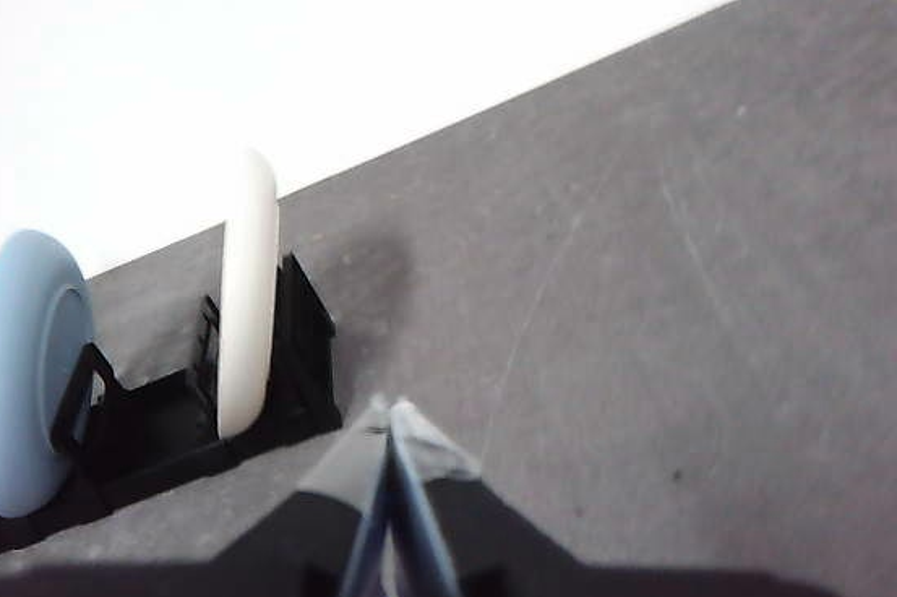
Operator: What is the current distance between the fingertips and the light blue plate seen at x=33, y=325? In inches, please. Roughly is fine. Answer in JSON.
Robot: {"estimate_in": 15}
